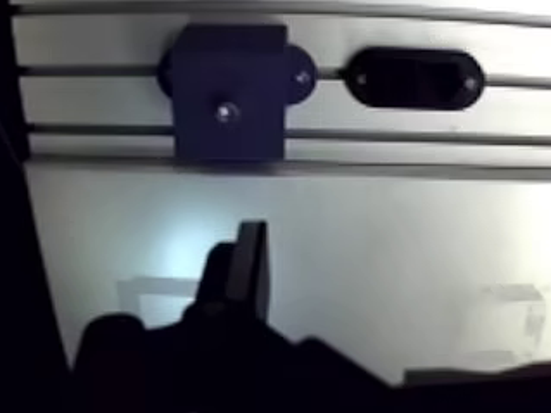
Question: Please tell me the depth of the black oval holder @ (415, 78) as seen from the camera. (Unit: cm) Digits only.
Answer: 48.1

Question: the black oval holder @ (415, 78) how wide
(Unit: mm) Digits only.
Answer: 43

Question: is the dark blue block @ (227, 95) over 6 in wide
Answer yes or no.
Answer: No.

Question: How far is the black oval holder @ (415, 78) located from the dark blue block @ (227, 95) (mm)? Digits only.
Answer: 142

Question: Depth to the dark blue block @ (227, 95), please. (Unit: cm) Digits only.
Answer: 42.8

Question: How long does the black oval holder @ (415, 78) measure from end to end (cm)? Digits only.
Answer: 11.0

